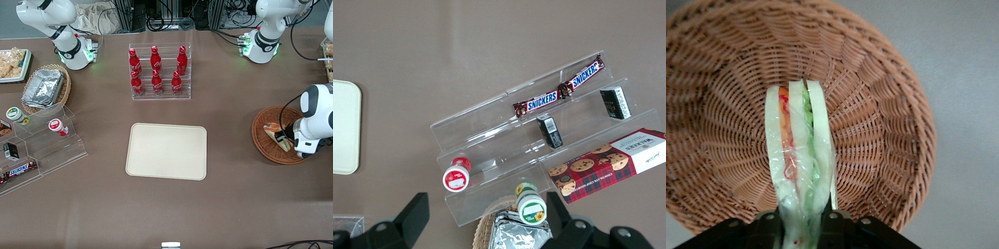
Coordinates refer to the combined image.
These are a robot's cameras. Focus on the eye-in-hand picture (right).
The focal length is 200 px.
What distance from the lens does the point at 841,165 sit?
0.231 m

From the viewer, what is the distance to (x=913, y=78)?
6.22 inches

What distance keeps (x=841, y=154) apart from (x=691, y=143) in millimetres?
176

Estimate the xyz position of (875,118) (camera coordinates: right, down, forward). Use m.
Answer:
(0.044, -0.009, 0.213)

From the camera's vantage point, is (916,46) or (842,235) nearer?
(842,235)

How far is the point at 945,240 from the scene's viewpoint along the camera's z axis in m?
0.283

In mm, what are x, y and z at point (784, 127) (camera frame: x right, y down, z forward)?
(-37, 1, 153)

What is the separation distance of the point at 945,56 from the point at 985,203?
0.645 ft

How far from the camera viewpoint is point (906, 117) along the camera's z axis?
0.180 meters

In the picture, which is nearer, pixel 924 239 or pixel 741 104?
pixel 741 104

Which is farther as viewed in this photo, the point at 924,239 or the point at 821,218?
the point at 924,239

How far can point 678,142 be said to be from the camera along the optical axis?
222mm

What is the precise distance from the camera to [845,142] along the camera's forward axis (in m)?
0.221

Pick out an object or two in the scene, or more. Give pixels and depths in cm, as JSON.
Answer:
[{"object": "basket", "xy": [884, 119], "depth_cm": 21.2}, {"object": "sandwich", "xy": [799, 150], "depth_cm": 14.5}]

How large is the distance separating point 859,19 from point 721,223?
0.157 m

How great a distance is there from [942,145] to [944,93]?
0.062 m

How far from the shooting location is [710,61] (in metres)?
0.196

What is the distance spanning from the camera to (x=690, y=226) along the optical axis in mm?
229
